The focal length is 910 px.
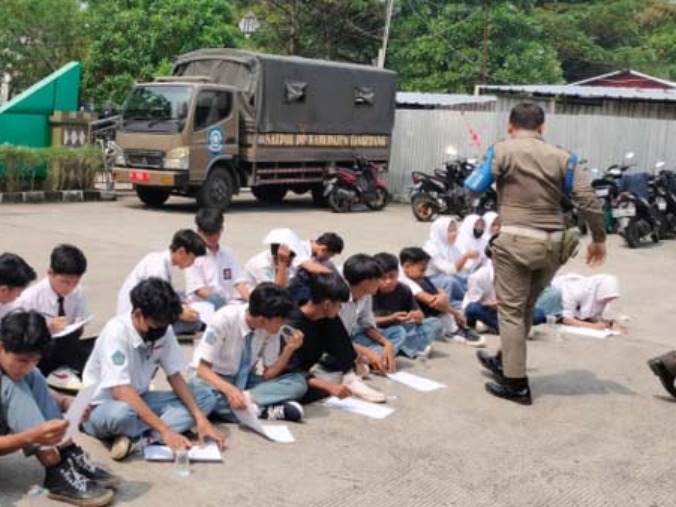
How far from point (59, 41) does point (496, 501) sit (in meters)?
31.3

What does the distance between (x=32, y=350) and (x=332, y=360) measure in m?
2.30

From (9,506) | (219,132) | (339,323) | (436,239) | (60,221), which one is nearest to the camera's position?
(9,506)

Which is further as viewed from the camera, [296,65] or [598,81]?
[598,81]

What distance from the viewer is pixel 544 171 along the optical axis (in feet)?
18.0

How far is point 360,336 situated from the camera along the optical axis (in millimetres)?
6174

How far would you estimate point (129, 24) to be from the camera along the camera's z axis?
21075 mm

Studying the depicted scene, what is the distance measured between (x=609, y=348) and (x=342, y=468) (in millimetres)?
3653

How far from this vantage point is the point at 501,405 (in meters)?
5.60

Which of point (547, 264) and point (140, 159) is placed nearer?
point (547, 264)

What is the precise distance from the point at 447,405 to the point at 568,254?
3.86 feet

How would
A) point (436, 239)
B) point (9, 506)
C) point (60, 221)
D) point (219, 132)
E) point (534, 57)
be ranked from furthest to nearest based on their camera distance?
point (534, 57) → point (219, 132) → point (60, 221) → point (436, 239) → point (9, 506)

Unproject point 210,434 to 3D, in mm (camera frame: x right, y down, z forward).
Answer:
(-614, 871, 4392)

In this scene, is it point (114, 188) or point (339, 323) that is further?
point (114, 188)

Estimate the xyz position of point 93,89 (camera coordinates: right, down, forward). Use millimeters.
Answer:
(-5908, -3969, 22001)

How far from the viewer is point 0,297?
14.7ft

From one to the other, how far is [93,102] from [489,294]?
17.7 metres

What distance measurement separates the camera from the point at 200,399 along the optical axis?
183 inches

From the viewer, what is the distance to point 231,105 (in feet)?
48.9

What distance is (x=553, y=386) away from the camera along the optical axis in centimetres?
613

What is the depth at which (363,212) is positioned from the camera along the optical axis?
1676 cm

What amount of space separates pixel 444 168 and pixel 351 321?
38.9ft

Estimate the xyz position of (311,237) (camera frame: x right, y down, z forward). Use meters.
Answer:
(-0.38, -0.22, 12.93)
